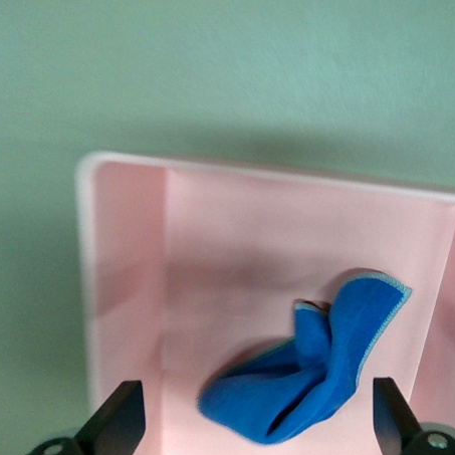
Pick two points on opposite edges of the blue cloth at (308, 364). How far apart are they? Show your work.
Physical size ≈ 17.2 cm
Edge pixels: (236, 431), (397, 282)
Apparent size = √((397 − 236)² + (431 − 282)²) = 219 px
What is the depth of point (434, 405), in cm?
30.9
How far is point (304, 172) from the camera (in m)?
0.285
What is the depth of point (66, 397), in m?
0.361
